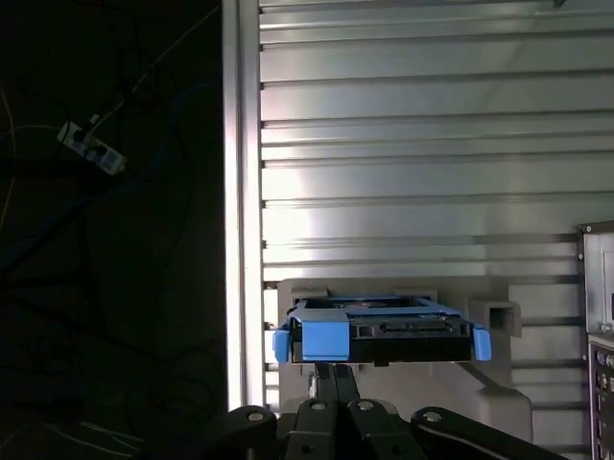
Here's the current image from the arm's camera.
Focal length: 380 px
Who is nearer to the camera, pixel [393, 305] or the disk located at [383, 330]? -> the disk located at [383, 330]
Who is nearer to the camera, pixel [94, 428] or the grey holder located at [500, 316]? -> the grey holder located at [500, 316]
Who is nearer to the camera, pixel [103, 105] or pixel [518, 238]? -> pixel [518, 238]
